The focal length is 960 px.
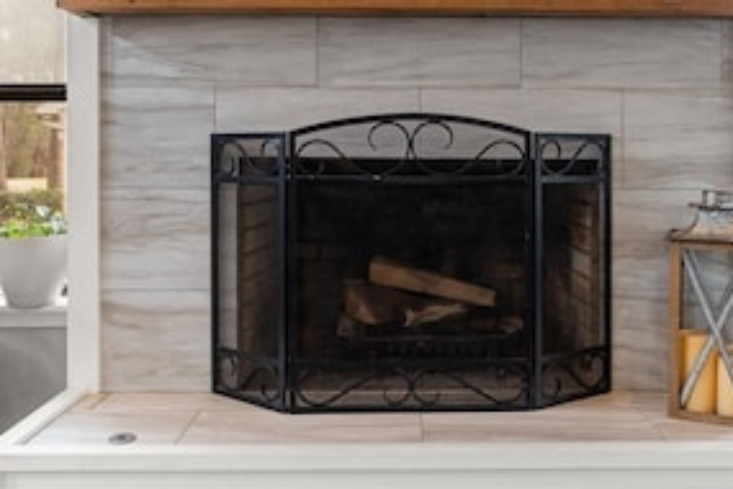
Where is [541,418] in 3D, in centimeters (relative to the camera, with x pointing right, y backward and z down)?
(40, -225, 39)

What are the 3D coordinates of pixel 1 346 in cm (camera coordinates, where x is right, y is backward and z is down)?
(-105, -289, 28)

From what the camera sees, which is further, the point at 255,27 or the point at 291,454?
the point at 255,27

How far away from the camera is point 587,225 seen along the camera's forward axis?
2379 mm

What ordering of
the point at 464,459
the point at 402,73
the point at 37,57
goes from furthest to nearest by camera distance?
the point at 37,57, the point at 402,73, the point at 464,459

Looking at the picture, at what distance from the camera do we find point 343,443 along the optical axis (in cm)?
209

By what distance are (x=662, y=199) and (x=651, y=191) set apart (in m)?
0.03

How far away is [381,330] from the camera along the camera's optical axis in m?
2.34

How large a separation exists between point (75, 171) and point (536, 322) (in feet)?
3.94

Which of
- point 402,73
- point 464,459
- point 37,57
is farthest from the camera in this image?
point 37,57

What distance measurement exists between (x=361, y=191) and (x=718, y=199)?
85 centimetres

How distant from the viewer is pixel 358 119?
2.33m

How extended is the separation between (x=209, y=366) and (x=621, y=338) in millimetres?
1053

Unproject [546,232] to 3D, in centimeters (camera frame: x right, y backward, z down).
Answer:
(44, -234, -3)

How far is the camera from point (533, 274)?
7.33 feet

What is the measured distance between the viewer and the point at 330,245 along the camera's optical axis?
7.66 ft

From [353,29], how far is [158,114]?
21.4 inches

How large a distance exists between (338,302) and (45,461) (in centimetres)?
72

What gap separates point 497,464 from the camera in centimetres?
204

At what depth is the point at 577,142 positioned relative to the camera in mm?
2348

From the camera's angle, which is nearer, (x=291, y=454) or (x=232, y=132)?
(x=291, y=454)

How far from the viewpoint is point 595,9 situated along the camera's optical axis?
2172 millimetres

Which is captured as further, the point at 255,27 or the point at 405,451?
the point at 255,27
